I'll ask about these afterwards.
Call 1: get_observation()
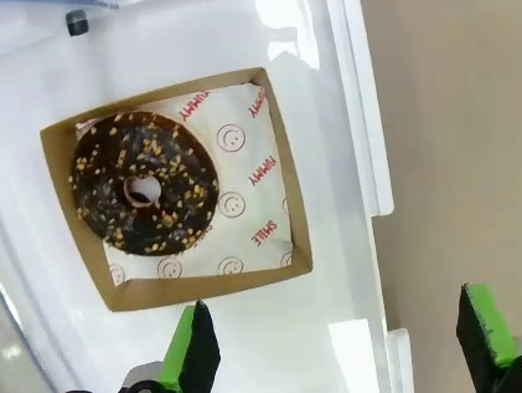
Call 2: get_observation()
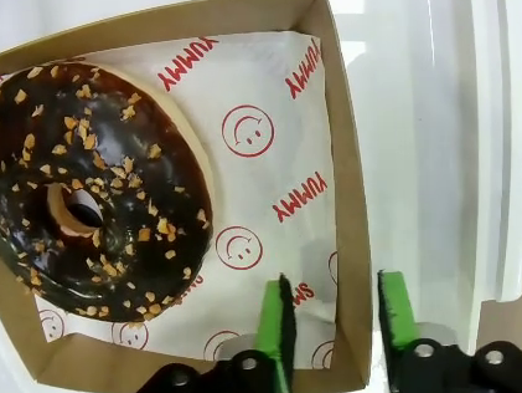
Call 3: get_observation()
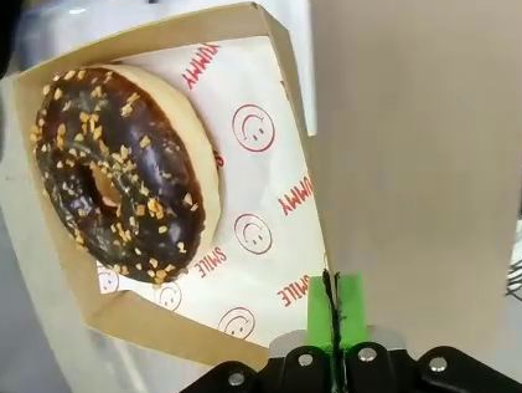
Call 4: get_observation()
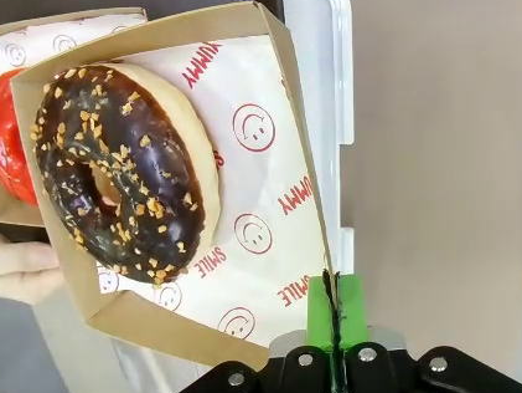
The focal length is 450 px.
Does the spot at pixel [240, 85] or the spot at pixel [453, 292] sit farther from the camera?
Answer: The spot at pixel [453, 292].
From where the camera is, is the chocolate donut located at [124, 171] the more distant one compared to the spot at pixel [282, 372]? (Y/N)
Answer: Y.
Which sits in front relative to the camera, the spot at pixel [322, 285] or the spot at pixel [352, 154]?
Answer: The spot at pixel [322, 285].
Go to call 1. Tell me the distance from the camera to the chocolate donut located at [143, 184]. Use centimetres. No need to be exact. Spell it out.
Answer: Twenty-seven centimetres.
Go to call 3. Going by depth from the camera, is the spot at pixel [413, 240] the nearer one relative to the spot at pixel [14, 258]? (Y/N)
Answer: Y.
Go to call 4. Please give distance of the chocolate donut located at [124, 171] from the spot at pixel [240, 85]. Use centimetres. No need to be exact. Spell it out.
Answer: Five centimetres.
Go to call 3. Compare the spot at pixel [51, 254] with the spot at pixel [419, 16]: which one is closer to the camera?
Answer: The spot at pixel [419, 16].
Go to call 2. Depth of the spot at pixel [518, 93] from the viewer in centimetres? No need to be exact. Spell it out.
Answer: Eleven centimetres.
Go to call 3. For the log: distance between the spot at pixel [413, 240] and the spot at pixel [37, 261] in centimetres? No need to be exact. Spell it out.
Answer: One hundred eighty centimetres.
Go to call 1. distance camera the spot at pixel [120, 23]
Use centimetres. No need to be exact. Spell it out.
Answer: Twenty-five centimetres.
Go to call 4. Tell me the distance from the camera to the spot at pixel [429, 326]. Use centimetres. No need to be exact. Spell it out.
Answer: Fifty-seven centimetres.
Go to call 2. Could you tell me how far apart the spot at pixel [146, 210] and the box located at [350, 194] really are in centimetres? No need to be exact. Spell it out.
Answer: Six centimetres.
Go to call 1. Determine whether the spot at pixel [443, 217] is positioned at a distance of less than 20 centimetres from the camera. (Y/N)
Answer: N.
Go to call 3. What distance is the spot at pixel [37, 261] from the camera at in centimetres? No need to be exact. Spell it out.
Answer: One hundred eighty-five centimetres.
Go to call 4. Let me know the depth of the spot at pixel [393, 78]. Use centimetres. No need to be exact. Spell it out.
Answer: Forty-four centimetres.
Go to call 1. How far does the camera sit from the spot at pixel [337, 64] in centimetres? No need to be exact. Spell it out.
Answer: Twenty-five centimetres.
